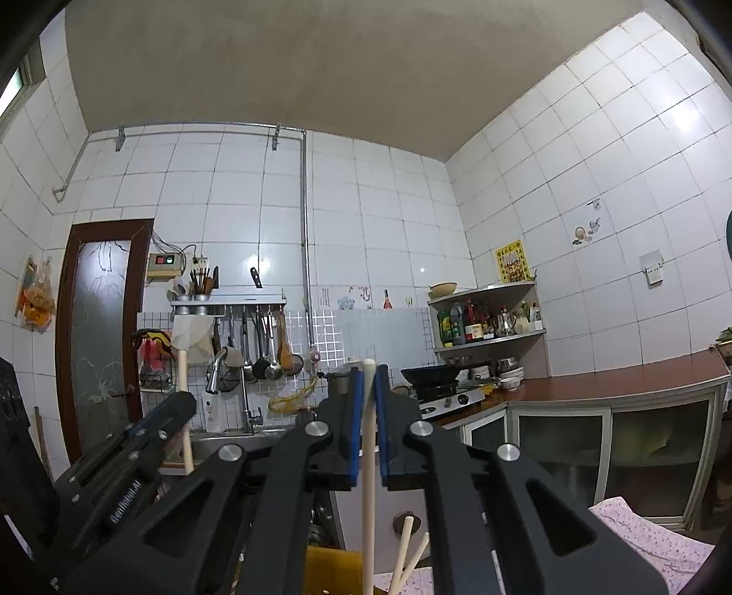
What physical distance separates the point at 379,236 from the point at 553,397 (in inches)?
55.24

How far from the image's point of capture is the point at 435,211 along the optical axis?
83.85 inches

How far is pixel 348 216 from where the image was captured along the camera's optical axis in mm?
1763

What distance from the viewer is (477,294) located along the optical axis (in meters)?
1.697

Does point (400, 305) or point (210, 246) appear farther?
point (400, 305)

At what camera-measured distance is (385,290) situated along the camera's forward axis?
174.2 cm

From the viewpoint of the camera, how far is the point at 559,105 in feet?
3.999

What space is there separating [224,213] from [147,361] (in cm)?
90.9

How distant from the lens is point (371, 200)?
187.4cm

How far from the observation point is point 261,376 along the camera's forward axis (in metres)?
1.196

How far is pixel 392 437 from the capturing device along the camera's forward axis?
0.074m

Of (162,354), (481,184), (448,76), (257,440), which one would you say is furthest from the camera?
(481,184)

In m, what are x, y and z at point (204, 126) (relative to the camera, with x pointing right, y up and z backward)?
(-1.137, 1.219, -1.453)

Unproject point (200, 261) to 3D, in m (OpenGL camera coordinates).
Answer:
(-0.862, 0.205, -1.271)

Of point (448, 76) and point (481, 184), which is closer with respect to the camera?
point (448, 76)

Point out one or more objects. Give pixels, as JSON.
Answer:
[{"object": "patterned cloth", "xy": [641, 536]}, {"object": "brown counter", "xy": [618, 380]}]

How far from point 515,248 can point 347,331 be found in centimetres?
128.2

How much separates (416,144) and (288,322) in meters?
1.797
